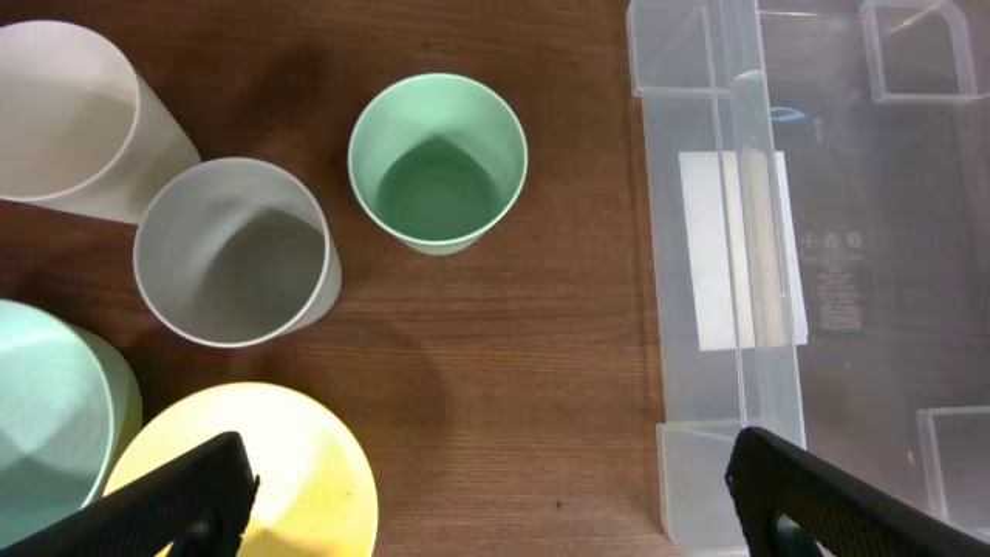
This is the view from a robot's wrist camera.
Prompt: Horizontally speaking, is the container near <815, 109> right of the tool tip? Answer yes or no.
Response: yes

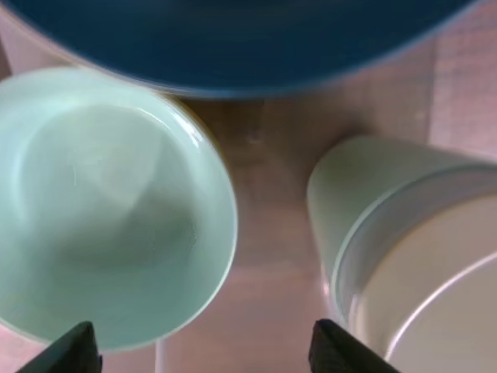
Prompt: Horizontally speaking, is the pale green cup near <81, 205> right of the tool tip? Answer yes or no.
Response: no

